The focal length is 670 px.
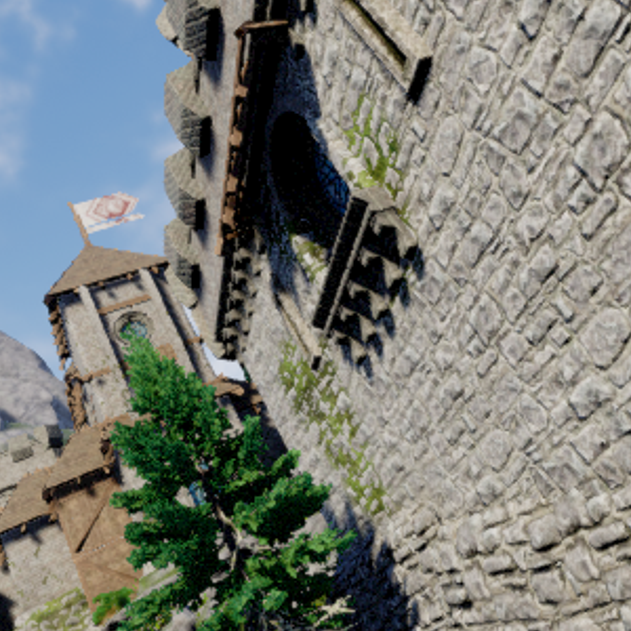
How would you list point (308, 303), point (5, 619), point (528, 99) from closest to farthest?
1. point (528, 99)
2. point (308, 303)
3. point (5, 619)

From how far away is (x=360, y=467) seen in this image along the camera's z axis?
16.3 metres

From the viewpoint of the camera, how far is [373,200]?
1121 centimetres

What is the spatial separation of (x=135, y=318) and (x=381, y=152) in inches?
1140

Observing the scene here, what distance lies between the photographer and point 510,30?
7773 millimetres

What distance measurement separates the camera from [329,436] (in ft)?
57.3

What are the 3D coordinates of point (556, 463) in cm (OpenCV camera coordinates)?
(353, 212, 974)

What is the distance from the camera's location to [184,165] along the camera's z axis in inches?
768

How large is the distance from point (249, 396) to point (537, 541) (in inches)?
1196

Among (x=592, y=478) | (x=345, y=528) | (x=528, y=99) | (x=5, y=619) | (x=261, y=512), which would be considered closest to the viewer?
(x=528, y=99)

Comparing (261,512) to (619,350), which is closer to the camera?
(619,350)

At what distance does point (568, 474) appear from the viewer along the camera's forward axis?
9.57m

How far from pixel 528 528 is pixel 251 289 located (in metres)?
10.6

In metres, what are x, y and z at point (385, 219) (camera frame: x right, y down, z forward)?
(1.21, -1.63, 11.11)

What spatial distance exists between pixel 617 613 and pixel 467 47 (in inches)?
306

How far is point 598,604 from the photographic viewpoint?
30.5 ft

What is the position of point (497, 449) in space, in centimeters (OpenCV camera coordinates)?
(299, 213, 1095)

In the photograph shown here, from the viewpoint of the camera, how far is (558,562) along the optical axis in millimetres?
9848

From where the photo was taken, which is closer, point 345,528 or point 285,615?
point 285,615

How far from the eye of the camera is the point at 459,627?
1291 cm

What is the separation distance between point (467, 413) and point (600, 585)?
10.6 feet

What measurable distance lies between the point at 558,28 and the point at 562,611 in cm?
799

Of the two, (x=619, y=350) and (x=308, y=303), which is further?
(x=308, y=303)
